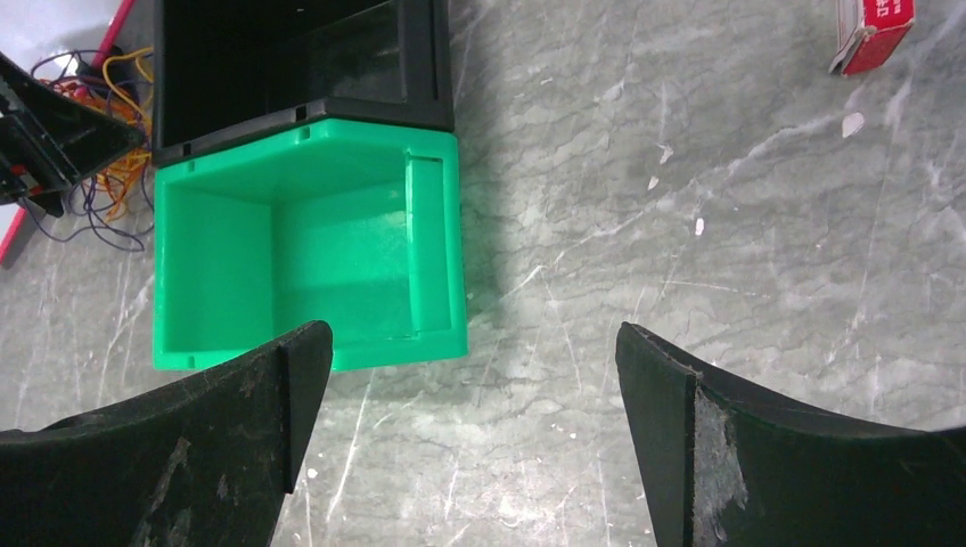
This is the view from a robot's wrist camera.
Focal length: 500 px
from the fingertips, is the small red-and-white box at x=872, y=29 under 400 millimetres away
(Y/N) Y
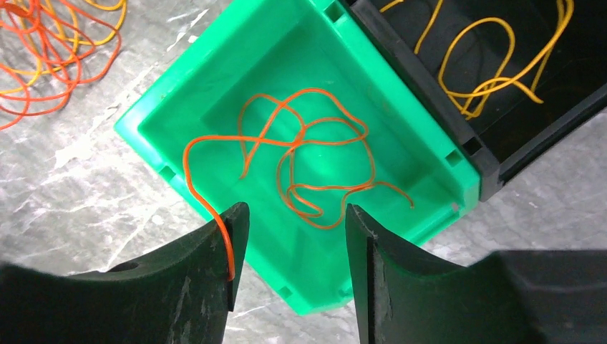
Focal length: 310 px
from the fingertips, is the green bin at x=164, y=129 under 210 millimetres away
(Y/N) Y
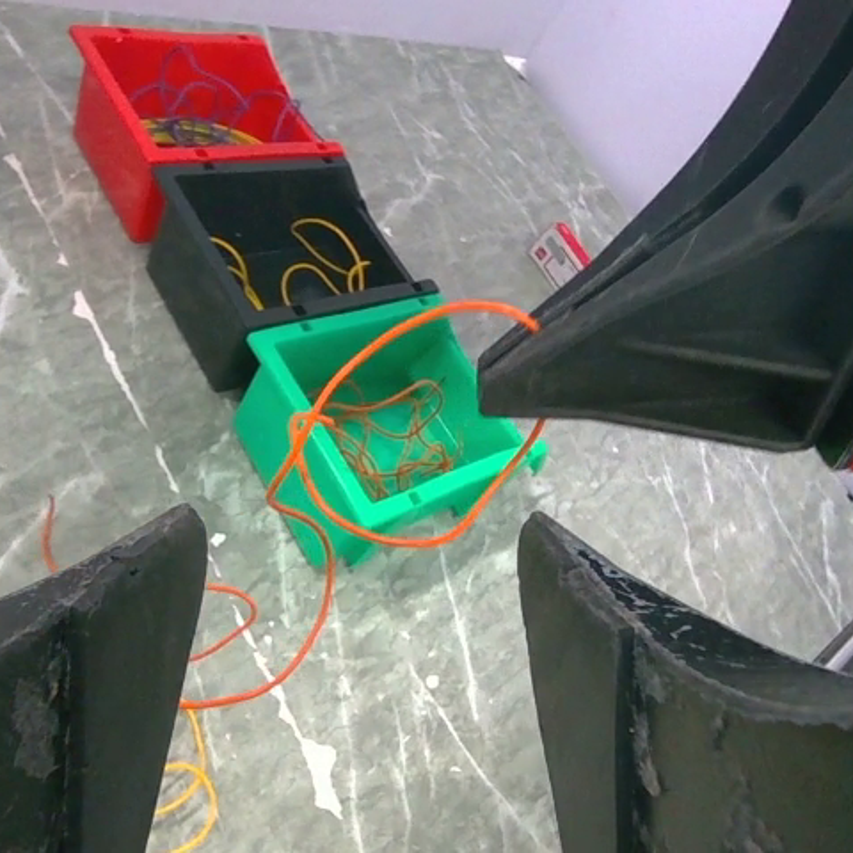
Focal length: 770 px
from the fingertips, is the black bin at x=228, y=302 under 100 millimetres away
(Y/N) N
